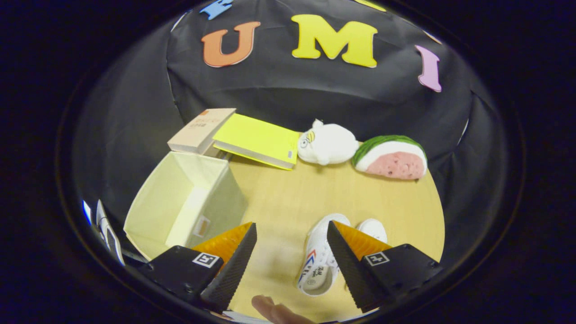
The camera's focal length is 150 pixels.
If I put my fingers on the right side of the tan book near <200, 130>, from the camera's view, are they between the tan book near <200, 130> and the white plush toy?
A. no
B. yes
B. yes
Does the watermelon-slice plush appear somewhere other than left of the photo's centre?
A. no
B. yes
B. yes
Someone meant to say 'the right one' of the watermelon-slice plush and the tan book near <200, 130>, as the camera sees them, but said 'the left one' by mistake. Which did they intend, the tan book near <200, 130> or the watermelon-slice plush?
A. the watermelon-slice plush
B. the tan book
A. the watermelon-slice plush
